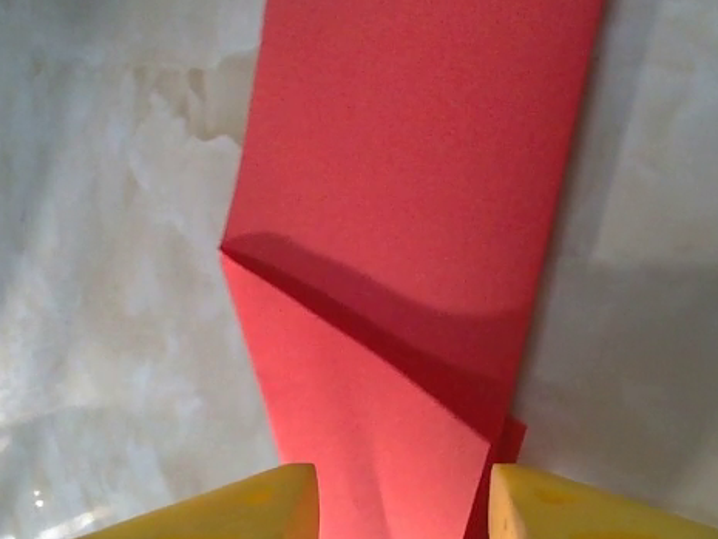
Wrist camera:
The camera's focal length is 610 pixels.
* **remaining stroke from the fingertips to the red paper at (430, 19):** 69 millimeters
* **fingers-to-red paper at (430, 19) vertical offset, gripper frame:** Up: 64 millimeters
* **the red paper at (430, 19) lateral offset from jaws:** Right: 6 millimeters
